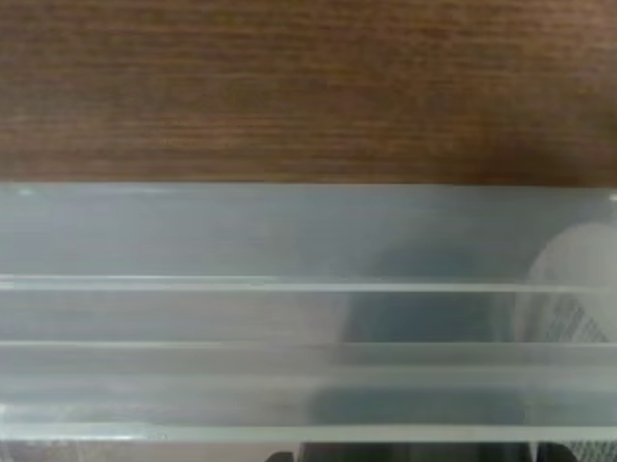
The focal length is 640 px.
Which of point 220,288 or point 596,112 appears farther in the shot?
point 220,288

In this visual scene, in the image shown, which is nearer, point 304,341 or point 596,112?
point 596,112

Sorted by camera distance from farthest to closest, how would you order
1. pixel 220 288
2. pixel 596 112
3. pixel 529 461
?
pixel 220 288, pixel 596 112, pixel 529 461

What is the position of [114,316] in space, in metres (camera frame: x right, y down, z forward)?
(-0.048, 0.022, 0.166)

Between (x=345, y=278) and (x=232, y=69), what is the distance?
0.181 ft

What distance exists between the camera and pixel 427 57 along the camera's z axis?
13.8 centimetres

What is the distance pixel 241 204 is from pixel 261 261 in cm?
1.5

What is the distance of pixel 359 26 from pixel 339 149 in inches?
1.07

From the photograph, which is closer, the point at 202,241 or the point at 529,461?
the point at 529,461

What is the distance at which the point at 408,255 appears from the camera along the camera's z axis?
6.01 inches

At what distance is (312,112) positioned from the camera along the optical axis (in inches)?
5.69

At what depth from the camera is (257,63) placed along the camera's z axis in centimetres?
14.3

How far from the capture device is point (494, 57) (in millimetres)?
137

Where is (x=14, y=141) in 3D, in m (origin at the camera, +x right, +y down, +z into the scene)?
(-0.066, -0.020, 0.154)

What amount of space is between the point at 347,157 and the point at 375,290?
3.4 cm

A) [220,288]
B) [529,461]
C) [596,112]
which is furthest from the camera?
[220,288]

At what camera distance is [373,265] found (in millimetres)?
155

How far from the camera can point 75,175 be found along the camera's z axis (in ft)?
0.51

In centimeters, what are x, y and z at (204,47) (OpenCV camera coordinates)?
(-2.2, -4.0, 14.3)

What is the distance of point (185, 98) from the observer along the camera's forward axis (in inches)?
5.78

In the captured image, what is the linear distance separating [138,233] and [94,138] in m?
0.02

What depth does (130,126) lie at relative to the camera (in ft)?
0.49

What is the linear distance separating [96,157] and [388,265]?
0.07m
